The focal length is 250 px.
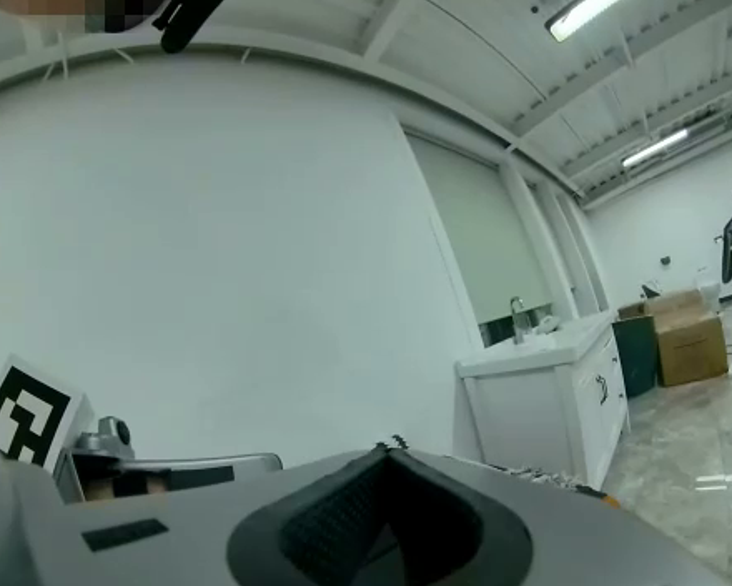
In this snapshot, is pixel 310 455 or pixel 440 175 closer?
pixel 310 455

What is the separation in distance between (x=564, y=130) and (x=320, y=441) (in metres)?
4.04

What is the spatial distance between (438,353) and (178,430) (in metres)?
0.93

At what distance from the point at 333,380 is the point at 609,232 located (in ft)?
17.63

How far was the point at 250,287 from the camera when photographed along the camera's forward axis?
772 mm

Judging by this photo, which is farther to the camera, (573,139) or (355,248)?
(573,139)

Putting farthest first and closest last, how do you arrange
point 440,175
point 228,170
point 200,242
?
point 440,175
point 228,170
point 200,242

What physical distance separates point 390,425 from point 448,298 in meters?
0.63

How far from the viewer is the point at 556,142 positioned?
8.547 ft

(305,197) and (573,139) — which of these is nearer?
(305,197)

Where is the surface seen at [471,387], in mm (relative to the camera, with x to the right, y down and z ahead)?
(434, 385, 928)

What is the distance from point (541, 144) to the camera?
263.9 centimetres

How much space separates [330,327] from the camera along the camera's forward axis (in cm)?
83.3

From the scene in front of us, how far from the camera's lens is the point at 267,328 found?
2.448ft

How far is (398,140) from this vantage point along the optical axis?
1460 millimetres

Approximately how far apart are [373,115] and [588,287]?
3.14 metres

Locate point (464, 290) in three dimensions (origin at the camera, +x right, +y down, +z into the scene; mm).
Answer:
(502, -19, 1218)

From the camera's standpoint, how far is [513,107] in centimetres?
207.2

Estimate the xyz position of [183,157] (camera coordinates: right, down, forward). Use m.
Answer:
(-0.701, -0.531, 0.824)

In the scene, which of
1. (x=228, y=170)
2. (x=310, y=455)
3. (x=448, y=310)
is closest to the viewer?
(x=310, y=455)

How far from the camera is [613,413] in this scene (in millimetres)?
758

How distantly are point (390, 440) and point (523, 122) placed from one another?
3.23m

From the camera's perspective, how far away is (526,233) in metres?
2.29
